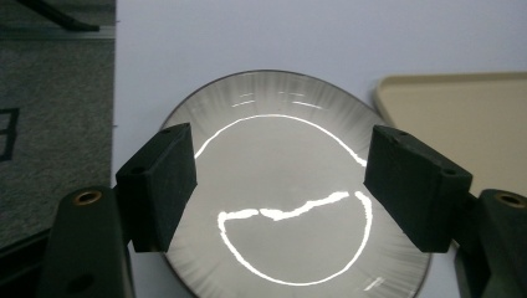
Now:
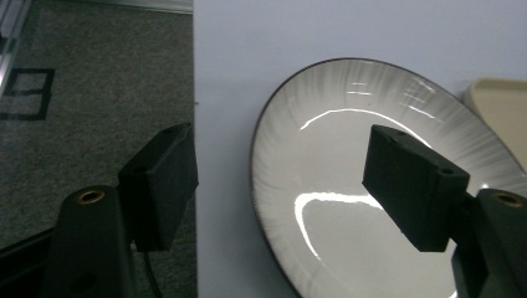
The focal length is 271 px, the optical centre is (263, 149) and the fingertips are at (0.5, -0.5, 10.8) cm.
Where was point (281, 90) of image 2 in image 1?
[182, 106]
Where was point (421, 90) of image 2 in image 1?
[323, 92]
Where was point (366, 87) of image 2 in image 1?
[273, 94]
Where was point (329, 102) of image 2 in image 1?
[239, 111]
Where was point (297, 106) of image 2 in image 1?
[205, 118]
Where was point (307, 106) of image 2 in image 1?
[216, 117]
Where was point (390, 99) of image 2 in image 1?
[298, 103]
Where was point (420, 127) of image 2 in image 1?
[328, 125]
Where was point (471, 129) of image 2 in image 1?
[368, 123]
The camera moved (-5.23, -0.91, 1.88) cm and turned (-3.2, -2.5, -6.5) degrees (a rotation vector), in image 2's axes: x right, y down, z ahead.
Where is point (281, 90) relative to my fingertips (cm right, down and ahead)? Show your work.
Same point in image 1: (182, 106)
Lens distortion: small
Corrected for the turn = (182, 106) rotated by (3.2, 2.5, 6.5) degrees = (200, 83)
Shift in x = 200 - 281 = -81 px
Pixels from centre = 200 - 263 = -63 px
Depth = (focal length * move right - pixels from centre * move ahead) / shift = (271 * (-5.23) - (-63) * 1.88) / (-81) = (-1417.33 - (-118.44)) / (-81) = -1298.89 / (-81) = 16.0 cm
Right of the camera = (x - centre x) * depth / focal length = (281 - 263) * 16.0 / 271 = 1.1 cm
Down from the camera = (y - centre y) * depth / focal length = (90 - 149) * 16.0 / 271 = -3.5 cm
Offset = (right, down, depth) - fingertips = (1.1, -3.5, 16.0) - (0.5, -0.5, 10.8) = (0.6, -3.0, 5.2) cm
Would closing now pinch that exact spot? no
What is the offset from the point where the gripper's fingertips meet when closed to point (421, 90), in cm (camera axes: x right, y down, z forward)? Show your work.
Same point in image 1: (323, 92)
Lens distortion: small
Corrected for the turn = (323, 92) rotated by (3.2, 2.5, 6.5) degrees = (343, 83)
Shift in x = 343 - 421 = -78 px
Pixels from centre = 343 - 263 = 80 px
Depth = (focal length * move right - pixels from centre * move ahead) / shift = (271 * (-5.23) - 80 * 1.88) / (-78) = (-1417.33 - 150.4) / (-78) = -1567.73 / (-78) = 20.1 cm
Right of the camera ≈ 11.9 cm
Down from the camera ≈ -4.4 cm
Offset = (right, down, depth) - fingertips = (11.9, -4.4, 20.1) - (0.5, -0.5, 10.8) = (11.4, -3.9, 9.3) cm
Would closing now pinch that exact spot? no
